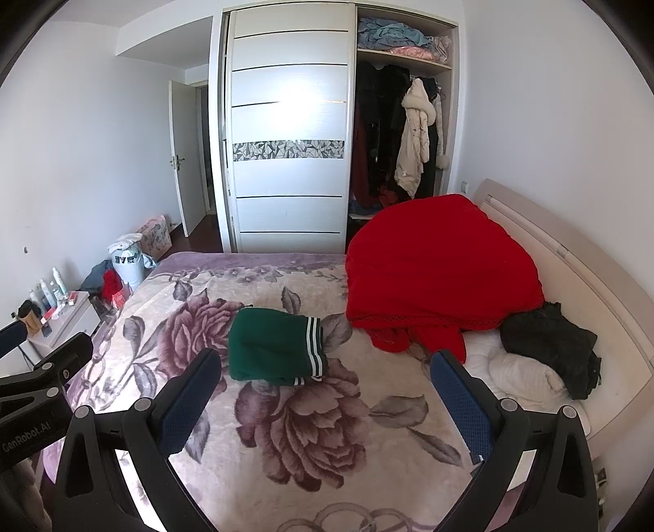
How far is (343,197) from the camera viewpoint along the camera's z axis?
66.95 inches

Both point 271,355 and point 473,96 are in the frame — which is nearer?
point 271,355

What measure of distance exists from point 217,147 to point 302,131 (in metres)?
0.636

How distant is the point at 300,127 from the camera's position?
1464 mm

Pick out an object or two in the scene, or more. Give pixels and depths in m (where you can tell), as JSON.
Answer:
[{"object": "black garment", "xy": [556, 348]}, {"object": "folded green garment", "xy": [276, 348], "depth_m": 0.749}, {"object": "headboard", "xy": [572, 262]}]

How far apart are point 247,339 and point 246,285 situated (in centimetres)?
40.8

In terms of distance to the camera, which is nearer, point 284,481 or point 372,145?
point 284,481

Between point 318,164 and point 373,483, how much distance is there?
1720mm

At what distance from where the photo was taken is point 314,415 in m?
0.646

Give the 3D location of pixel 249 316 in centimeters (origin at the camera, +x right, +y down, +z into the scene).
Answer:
(-26.5, 12.9, 83.8)

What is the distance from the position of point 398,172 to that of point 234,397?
1683 millimetres

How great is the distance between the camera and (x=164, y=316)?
911 millimetres

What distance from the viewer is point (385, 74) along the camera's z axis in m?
1.415

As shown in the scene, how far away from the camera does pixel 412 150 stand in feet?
4.987

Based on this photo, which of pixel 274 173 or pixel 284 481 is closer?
pixel 284 481

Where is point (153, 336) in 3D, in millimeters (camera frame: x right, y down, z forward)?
(-687, 229, 812)

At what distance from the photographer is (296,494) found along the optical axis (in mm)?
444

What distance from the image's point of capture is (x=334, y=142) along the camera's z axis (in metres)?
1.516
